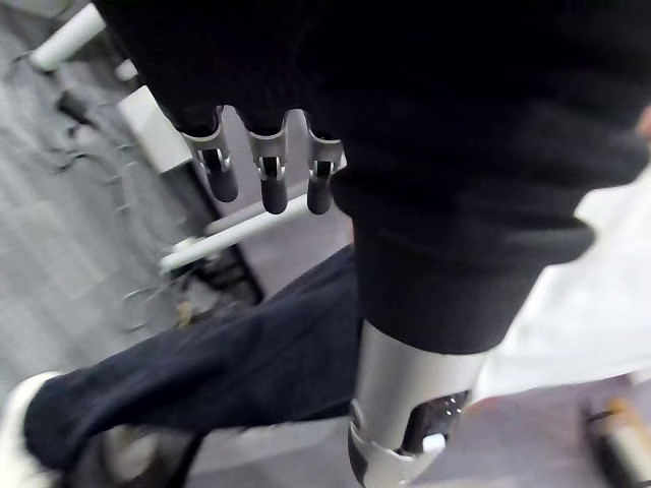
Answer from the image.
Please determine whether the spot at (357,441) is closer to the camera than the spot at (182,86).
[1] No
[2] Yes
[1] No

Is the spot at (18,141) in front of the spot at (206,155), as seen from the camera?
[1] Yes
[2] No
[2] No

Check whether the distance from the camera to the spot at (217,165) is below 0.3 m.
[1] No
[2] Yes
[2] Yes

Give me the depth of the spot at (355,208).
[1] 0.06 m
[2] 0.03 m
[1] 0.06 m

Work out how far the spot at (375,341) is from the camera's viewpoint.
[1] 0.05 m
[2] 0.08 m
[2] 0.08 m

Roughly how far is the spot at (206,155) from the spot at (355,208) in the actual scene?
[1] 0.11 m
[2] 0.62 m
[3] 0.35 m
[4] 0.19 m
[1] 0.11 m

